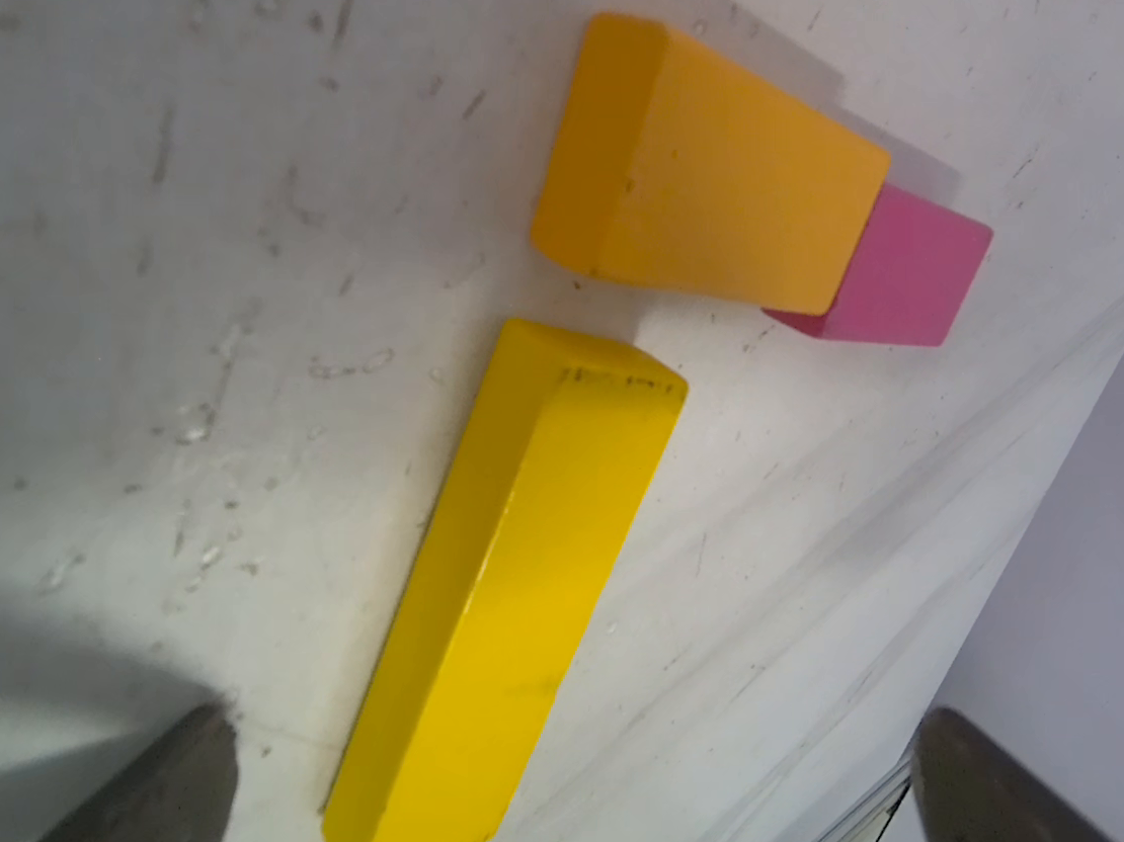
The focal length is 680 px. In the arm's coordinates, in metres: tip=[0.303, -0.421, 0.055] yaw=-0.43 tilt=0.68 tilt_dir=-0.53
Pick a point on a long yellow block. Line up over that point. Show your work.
Long yellow block: at (509, 603)
Going straight down, the gripper lands at: (506, 650)
Gap right in the picture ≈ 0.001 m
Gap up in the picture ≈ 0.009 m
Picture right, in the arm's axes = (cos(yaw), sin(yaw)) = (cos(-0.43), sin(-0.43)) = (0.909, -0.417)
Picture up, in the arm's axes = (-sin(yaw), cos(yaw)) = (0.417, 0.909)
Move = gap right × picture right + gap up × picture up = 0.001 × (0.909, -0.417) + 0.009 × (0.417, 0.909) = (0.005, 0.008) m
Goal = tip + move = (0.303, -0.421) + (0.005, 0.008) = (0.308, -0.413) m
Distance to move = √(0.005² + 0.008²) = 0.009 m
Lined up to begin with (within 0.02 m)? 0.009 < 0.02, so yes
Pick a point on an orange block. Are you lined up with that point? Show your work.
Orange block: at (720, 183)
Going straight down, the gripper lands at: (506, 650)
Gap right in the picture ≈ 0.036 m
Gap up in the picture ≈ 0.065 m
Picture right, in the arm's axes = (cos(yaw), sin(yaw)) = (cos(-0.43), sin(-0.43)) = (0.909, -0.417)
Picture up, in the arm's axes = (-sin(yaw), cos(yaw)) = (0.417, 0.909)
Move = gap right × picture right + gap up × picture up = 0.036 × (0.909, -0.417) + 0.065 × (0.417, 0.909) = (0.060, 0.044) m
Goal = tip + move = (0.303, -0.421) + (0.060, 0.044) = (0.363, -0.377) m
Distance to move = √(0.060² + 0.044²) = 0.074 m
Lined up (within 0.02 m)? 0.074 ≥ 0.02, so no
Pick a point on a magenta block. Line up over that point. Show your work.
Magenta block: at (904, 266)
Going straight down, the gripper lands at: (506, 650)
Gap right in the picture ≈ 0.095 m
Gap up in the picture ≈ 0.037 m
Picture right, in the arm's axes = (cos(yaw), sin(yaw)) = (cos(-0.43), sin(-0.43)) = (0.909, -0.417)
Picture up, in the arm's axes = (-sin(yaw), cos(yaw)) = (0.417, 0.909)
Move = gap right × picture right + gap up × picture up = 0.095 × (0.909, -0.417) + 0.037 × (0.417, 0.909) = (0.102, -0.006) m
Goal = tip + move = (0.303, -0.421) + (0.102, -0.006) = (0.405, -0.427) m
Distance to move = √(0.102² + (-0.006)²) = 0.102 m
Lined up to begin with (within 0.02 m)? 0.102 ≥ 0.02, so no
